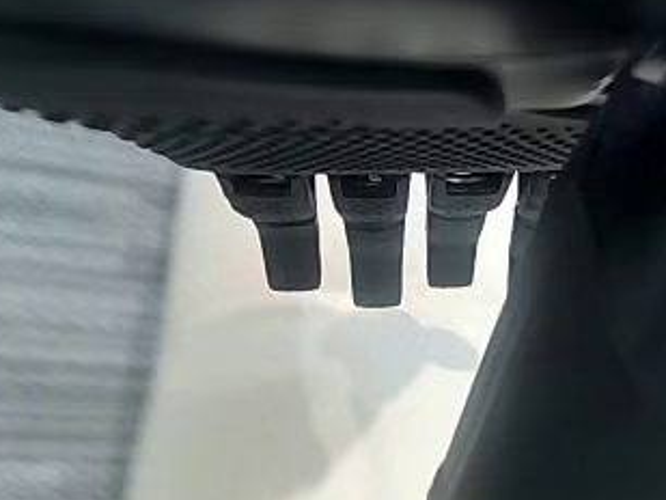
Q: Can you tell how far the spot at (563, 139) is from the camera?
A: 2.9 inches
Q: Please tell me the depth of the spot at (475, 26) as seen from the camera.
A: 2.4 inches
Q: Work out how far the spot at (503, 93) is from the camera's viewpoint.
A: 2.6 inches
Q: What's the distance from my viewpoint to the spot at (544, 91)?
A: 2.6 inches
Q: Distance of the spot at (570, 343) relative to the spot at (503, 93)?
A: 1.1 inches
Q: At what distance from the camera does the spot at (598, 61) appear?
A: 2.3 inches
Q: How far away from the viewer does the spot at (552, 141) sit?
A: 2.9 inches
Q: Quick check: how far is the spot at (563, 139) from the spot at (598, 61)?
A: 0.6 inches
